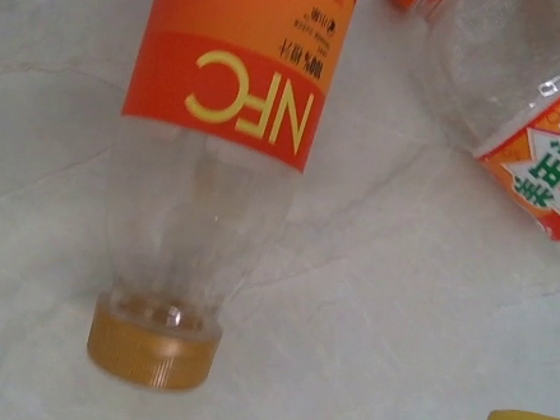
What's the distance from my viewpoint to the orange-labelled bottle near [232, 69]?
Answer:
About 12.7 centimeters.
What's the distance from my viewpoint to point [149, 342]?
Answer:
About 13.7 centimeters.
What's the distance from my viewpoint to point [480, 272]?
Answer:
About 20.2 centimeters.
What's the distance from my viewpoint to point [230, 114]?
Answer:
About 12.8 centimeters.
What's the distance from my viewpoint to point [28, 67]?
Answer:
About 17.5 centimeters.
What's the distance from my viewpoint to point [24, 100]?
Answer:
About 17.4 centimeters.
